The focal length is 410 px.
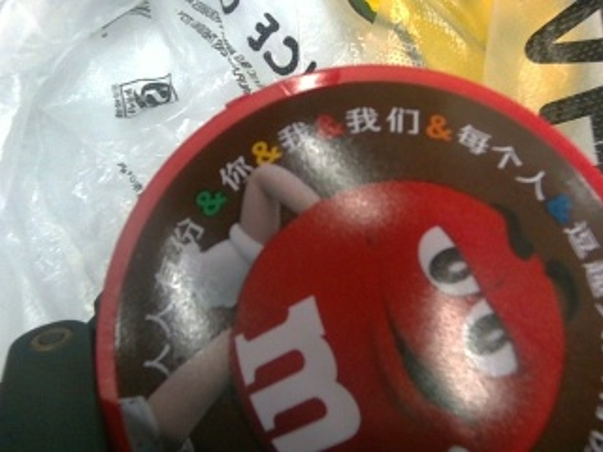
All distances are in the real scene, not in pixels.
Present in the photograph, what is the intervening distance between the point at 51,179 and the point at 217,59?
0.068 meters

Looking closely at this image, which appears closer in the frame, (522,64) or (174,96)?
(522,64)

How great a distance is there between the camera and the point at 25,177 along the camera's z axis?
0.140 meters

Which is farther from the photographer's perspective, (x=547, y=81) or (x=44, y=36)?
(x=44, y=36)

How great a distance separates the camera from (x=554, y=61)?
0.343ft

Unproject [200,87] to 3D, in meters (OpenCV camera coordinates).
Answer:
(-0.033, -0.046, 0.135)

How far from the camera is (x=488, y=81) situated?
0.119 metres

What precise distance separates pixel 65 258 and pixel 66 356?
7.8 cm

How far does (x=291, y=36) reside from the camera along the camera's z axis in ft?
0.451

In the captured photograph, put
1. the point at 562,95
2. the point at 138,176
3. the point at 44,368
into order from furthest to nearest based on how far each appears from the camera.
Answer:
1. the point at 138,176
2. the point at 562,95
3. the point at 44,368

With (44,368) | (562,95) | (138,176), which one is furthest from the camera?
(138,176)

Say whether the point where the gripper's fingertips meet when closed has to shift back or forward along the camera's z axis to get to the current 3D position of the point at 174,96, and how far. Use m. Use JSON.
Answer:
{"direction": "forward", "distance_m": 0.024}

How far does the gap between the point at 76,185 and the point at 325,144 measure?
0.328 feet

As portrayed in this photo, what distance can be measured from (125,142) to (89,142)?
1.1 centimetres

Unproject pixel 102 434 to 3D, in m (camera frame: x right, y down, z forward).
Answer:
(-0.026, 0.027, 0.053)

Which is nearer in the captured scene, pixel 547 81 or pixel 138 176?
pixel 547 81

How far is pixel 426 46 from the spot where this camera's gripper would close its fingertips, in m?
0.074

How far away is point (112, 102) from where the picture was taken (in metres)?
0.137

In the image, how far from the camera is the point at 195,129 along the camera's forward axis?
132 millimetres

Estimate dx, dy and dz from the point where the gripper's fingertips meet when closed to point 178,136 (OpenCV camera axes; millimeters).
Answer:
(-49, -35, 19)

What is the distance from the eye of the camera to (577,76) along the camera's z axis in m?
0.102

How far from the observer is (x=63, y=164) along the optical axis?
0.133 m

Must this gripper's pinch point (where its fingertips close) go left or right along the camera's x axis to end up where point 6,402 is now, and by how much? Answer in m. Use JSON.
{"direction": "left", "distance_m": 0.051}

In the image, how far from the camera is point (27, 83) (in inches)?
5.73

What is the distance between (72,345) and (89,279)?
68 mm

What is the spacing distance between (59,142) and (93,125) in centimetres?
1.3

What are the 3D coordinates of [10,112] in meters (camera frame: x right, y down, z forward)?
(-0.102, -0.040, 0.143)
